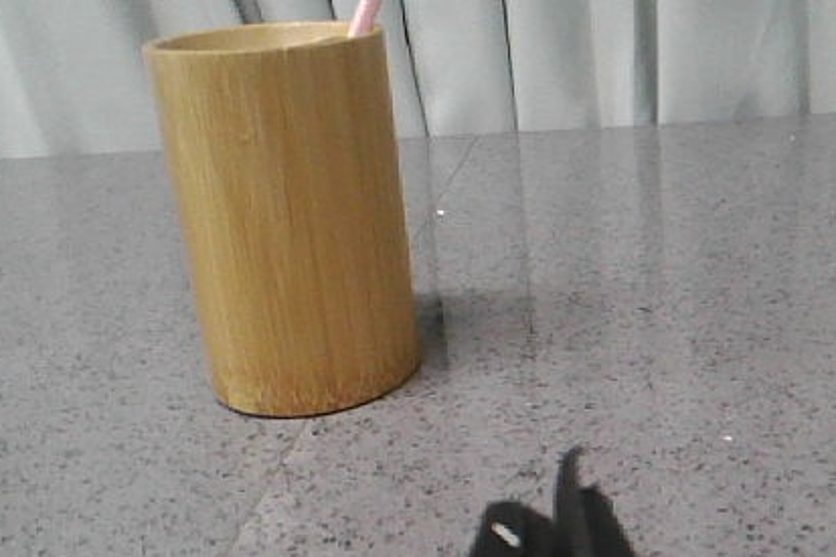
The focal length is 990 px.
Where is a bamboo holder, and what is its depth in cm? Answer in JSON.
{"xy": [288, 215], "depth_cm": 33.3}
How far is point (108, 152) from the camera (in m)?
0.81
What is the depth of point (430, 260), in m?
0.51
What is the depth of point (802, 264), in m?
0.47
